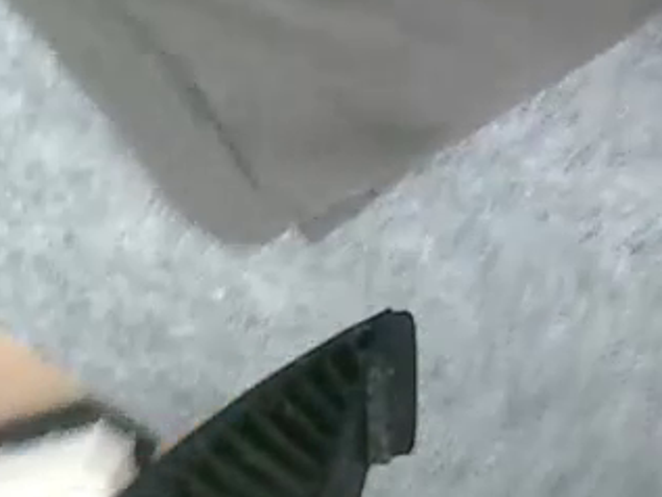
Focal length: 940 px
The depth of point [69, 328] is 0.22 m.
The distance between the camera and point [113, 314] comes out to 0.22 m.
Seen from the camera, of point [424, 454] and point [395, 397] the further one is point [424, 454].
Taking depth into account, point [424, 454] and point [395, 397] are 0.09 m apart.
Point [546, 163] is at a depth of 0.18 m.
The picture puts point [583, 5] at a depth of 0.16 m.
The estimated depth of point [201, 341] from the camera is 0.22 m.
